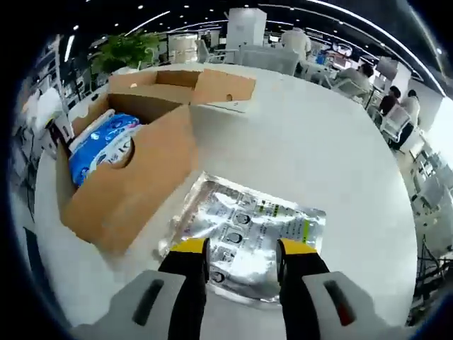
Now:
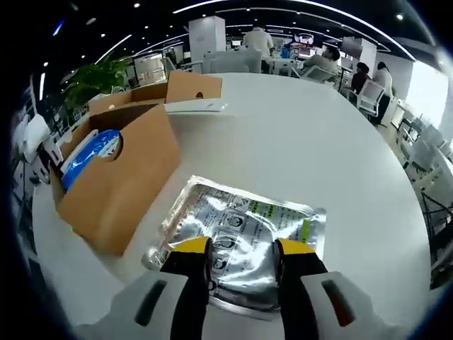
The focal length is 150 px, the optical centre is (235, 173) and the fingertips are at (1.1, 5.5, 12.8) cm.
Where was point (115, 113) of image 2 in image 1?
[135, 98]
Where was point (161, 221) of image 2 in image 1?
[172, 216]
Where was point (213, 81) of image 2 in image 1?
[246, 82]
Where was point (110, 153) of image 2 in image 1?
[122, 149]
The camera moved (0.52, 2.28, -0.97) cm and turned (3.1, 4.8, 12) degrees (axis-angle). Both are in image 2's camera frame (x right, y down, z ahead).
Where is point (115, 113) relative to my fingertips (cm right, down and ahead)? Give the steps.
In image 1: (135, 98)
Lens distortion: too large to triangulate
Depth by eye ≈ 17.0 cm
Right of the camera ≈ -19.6 cm
Down from the camera ≈ -9.7 cm
Offset = (right, down, depth) - fingertips = (-19.6, -9.7, 17.0) - (1.1, 5.5, 12.8) = (-20.7, -15.2, 4.2) cm
Between the fingers? no
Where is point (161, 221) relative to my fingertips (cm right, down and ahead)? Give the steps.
In image 1: (172, 216)
Lens distortion: too large to triangulate
Depth by eye ≈ 14.2 cm
Right of the camera ≈ -8.0 cm
Down from the camera ≈ 5.2 cm
Offset = (right, down, depth) - fingertips = (-8.0, 5.2, 14.2) - (1.1, 5.5, 12.8) = (-9.1, -0.3, 1.4) cm
Between the fingers? no
